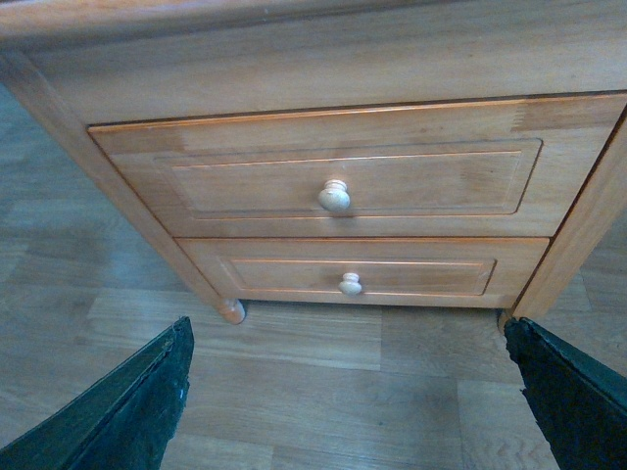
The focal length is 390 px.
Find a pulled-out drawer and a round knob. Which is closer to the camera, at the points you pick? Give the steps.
Pulled-out drawer: pixel (393, 271), depth ≈ 42.6 cm
Round knob: pixel (334, 198), depth ≈ 30.4 cm
Comparison: 30.4 < 42.6
Answer: round knob
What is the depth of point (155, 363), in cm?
7.9
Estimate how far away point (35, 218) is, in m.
0.897
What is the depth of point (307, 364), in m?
0.585
